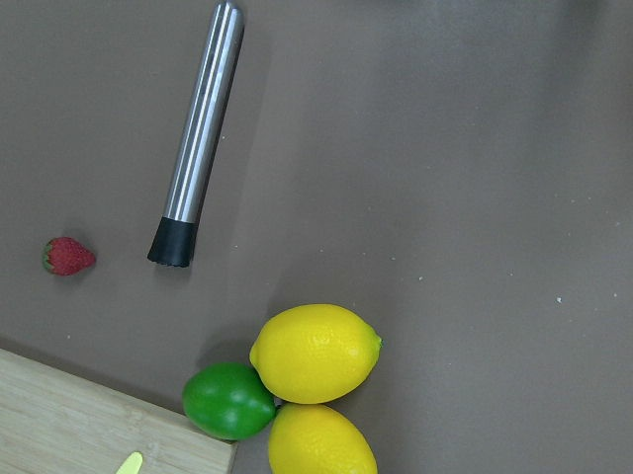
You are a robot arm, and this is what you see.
Checking: how far is pixel <198, 79> from my camera right now? Answer: 34.8 cm
Distance to pixel <79, 42> exceeds distance to pixel <217, 426> by how much? Answer: 6.3 cm
How much is the distance from pixel <79, 42> to pixel <217, 426>? Answer: 33.3 cm
Estimate the distance between the camera and pixel <90, 299>. Answer: 39.0 cm
Quick sanity check: pixel <284, 32> more than 20 cm out from the camera? (yes/no) Answer: Yes
What's the range from the camera to pixel <222, 184>? Answer: 36.8 cm
